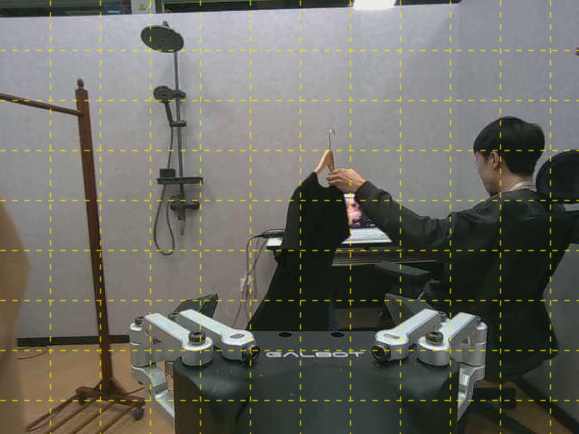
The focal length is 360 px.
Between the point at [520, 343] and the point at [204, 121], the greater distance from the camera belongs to the point at [204, 121].
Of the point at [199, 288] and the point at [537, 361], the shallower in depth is the point at [537, 361].
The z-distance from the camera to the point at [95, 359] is 7.2 feet.
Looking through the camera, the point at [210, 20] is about 7.3 feet away.
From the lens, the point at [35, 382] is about 6.4 feet away.
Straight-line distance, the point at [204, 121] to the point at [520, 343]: 6.7 feet.
